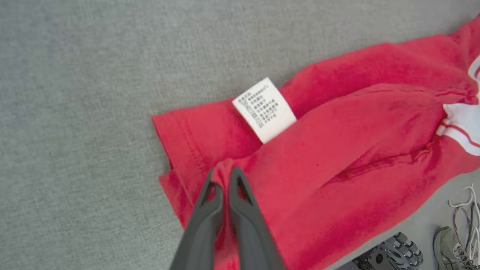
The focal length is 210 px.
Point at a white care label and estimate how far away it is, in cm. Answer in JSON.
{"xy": [264, 109], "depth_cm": 13.8}
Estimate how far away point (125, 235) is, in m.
0.131
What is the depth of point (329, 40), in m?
0.165
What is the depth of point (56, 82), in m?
0.120
